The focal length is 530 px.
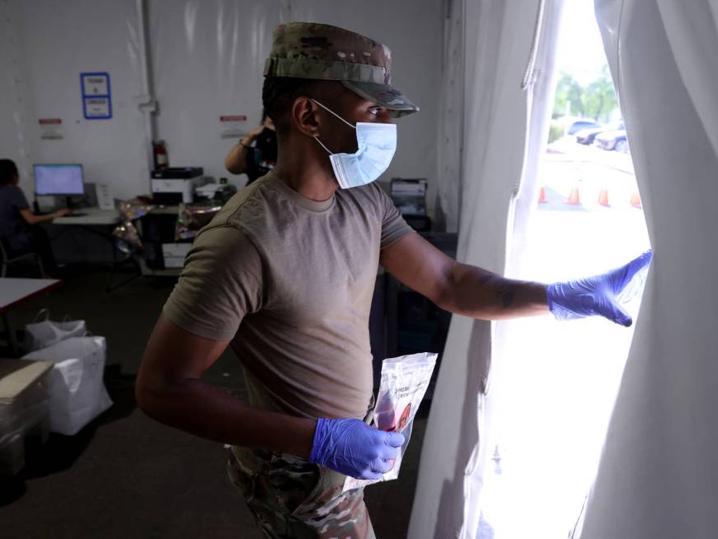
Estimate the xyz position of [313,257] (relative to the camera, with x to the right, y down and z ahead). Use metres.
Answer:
(-0.09, -0.02, 1.02)

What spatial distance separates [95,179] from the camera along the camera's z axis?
520cm

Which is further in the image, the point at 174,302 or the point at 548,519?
the point at 548,519

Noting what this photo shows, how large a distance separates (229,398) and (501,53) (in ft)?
3.34

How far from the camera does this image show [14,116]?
513cm

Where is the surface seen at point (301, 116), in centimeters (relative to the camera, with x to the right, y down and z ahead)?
(-11, -30, 105)

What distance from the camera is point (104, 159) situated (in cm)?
516

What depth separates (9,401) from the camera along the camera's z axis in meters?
2.13

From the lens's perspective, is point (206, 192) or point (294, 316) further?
point (206, 192)

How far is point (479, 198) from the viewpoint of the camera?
1.46 m

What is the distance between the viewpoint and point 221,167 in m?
5.06

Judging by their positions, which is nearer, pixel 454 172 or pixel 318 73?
pixel 318 73

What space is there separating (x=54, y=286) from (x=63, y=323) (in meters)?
0.25

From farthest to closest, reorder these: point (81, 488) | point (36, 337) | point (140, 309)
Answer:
point (140, 309) > point (36, 337) > point (81, 488)

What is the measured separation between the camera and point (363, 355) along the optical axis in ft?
3.86

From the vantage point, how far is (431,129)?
185 inches

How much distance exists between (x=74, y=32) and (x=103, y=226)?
70.2 inches

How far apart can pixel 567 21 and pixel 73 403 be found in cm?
255

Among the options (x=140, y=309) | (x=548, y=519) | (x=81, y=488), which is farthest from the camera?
(x=140, y=309)

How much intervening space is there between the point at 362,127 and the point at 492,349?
24.5 inches

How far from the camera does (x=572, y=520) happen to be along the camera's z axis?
4.20 ft

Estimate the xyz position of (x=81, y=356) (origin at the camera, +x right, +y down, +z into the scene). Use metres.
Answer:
(-1.33, 0.42, 2.55)

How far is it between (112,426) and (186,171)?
259cm
